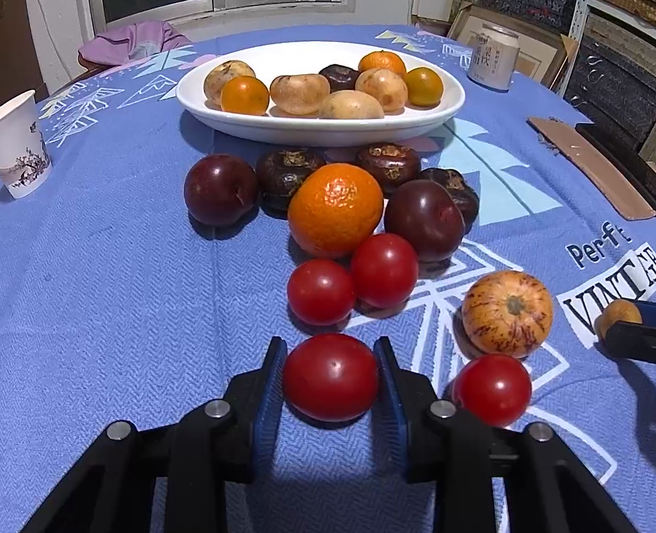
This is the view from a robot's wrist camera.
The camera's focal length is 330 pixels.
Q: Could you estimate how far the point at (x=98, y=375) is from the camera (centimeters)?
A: Approximately 11.4 cm.
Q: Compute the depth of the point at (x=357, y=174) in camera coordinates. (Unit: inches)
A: Approximately 5.6 in.
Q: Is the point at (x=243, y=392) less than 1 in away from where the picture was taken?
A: No.
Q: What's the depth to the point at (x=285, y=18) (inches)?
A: Approximately 43.4 in.
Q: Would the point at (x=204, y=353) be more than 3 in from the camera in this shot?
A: Yes.
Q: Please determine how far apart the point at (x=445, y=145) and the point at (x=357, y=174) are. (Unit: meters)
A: Approximately 0.143 m.
